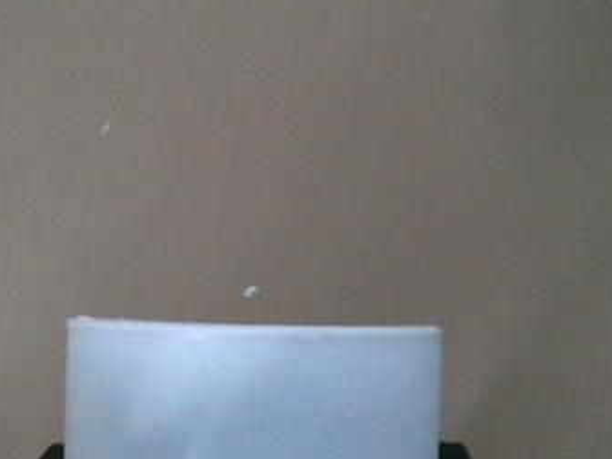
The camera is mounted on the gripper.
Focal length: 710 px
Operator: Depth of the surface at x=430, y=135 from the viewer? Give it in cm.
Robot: 52.4
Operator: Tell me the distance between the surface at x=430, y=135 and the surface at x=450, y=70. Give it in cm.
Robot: 4.9
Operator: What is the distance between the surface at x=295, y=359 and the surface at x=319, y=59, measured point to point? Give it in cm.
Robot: 41.9
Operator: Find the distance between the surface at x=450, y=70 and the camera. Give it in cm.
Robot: 51.5
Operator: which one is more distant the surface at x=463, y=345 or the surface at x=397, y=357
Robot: surface at x=463, y=345
